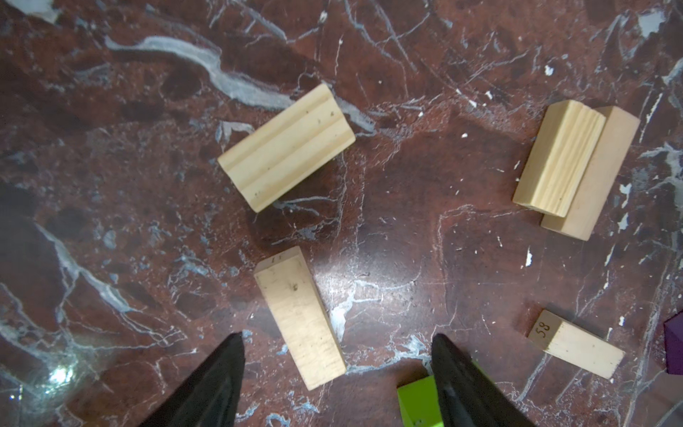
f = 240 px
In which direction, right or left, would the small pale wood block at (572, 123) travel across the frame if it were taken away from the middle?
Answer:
Right
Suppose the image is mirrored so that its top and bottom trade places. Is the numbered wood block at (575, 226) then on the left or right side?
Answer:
Right
